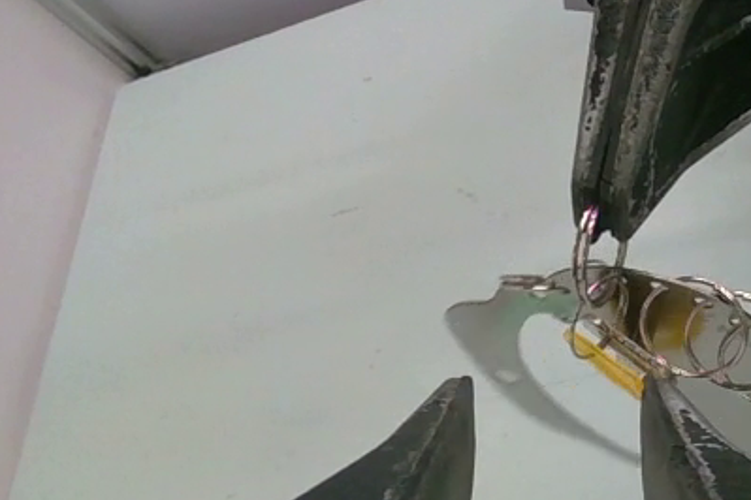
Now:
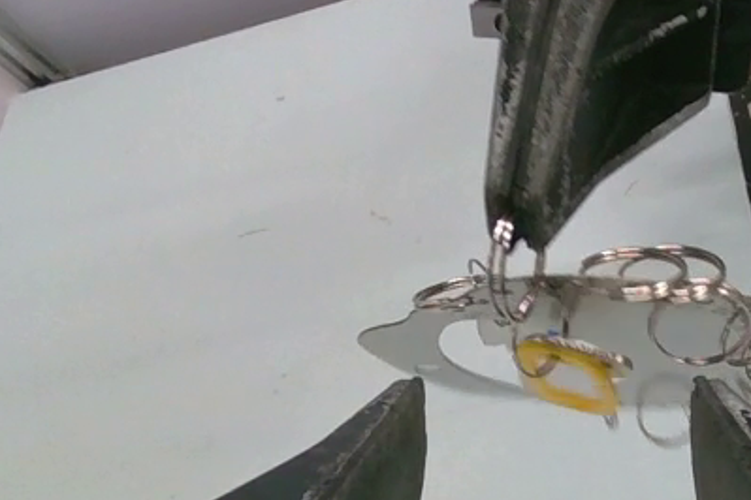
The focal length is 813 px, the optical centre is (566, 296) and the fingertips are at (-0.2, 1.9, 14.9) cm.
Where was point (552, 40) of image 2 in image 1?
[643, 35]
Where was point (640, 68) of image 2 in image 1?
[731, 54]
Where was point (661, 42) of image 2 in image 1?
out of view
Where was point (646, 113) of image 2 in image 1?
[735, 96]
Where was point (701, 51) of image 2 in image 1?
out of view
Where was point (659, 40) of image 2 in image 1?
out of view
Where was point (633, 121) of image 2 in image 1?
[721, 103]
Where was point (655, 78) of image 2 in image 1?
[746, 61]
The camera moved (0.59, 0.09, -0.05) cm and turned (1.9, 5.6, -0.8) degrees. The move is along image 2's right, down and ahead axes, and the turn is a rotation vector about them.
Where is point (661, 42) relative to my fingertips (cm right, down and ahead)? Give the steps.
In image 1: out of view, so can't triangulate
Depth by eye ≈ 19.1 cm
Right of the camera = (x − centre x) × depth / focal length = (661 − 566) × 19.1 / 813 = 2.2 cm
Down from the camera = (y − centre y) × depth / focal length = (42 − 296) × 19.1 / 813 = -6.0 cm
Offset = (right, down, depth) − fingertips = (2.2, -6.0, 19.1) − (-0.2, 1.9, 14.9) = (2.4, -7.9, 4.2) cm
Between the fingers? no
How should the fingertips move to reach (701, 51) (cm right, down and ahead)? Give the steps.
In image 1: out of view, so can't triangulate
Depth by eye ≈ 19.5 cm
Right of the camera = (x − centre x) × depth / focal length = (701 − 566) × 19.5 / 813 = 3.2 cm
Down from the camera = (y − centre y) × depth / focal length = (51 − 296) × 19.5 / 813 = -5.9 cm
Offset = (right, down, depth) − fingertips = (3.2, -5.9, 19.5) − (-0.2, 1.9, 14.9) = (3.4, -7.8, 4.6) cm
Between the fingers? no
